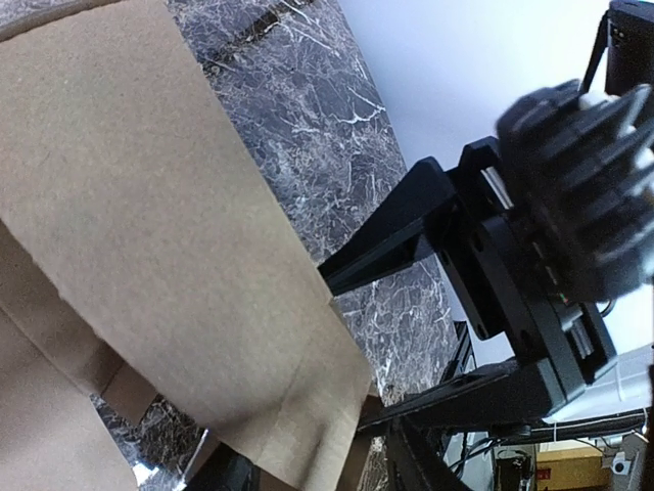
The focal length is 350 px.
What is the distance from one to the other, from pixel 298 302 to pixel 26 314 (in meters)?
0.119

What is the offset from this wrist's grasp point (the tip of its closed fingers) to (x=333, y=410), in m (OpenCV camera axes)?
(0.003, -0.001, 0.014)

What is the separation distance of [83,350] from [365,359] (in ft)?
0.409

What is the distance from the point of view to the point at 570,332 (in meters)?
0.095

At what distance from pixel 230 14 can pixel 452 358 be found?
55.3cm

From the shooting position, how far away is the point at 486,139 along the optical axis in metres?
0.124

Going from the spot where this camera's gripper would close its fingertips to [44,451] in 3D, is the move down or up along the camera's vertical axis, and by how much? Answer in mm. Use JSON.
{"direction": "down", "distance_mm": 36}

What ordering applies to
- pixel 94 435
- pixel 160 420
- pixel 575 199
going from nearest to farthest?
pixel 575 199 → pixel 94 435 → pixel 160 420

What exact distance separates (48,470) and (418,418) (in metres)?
0.158

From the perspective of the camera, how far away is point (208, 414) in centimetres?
6.8

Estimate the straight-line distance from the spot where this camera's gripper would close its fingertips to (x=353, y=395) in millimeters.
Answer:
27

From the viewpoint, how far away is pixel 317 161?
0.329 meters

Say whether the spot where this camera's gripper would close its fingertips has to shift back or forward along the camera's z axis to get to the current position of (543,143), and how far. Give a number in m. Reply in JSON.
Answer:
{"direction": "back", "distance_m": 0.052}

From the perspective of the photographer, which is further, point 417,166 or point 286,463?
point 417,166

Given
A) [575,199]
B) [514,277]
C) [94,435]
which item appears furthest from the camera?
[94,435]

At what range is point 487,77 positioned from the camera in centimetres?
48.6

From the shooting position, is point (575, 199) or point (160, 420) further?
point (160, 420)

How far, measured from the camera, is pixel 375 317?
34.9 centimetres

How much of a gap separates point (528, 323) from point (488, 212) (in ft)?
0.151

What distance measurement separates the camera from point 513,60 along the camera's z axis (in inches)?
17.97

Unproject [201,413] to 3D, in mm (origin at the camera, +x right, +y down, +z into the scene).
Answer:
(-25, 36, 67)

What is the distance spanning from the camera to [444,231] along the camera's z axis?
15.0cm

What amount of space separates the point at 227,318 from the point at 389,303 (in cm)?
31.8

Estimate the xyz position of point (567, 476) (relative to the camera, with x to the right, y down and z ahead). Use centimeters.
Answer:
(321.4, 294.9, 303.8)

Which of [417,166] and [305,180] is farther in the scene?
[305,180]

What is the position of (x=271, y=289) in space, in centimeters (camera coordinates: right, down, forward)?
(-1.3, 1.2, 9.6)

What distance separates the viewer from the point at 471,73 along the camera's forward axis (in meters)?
0.498
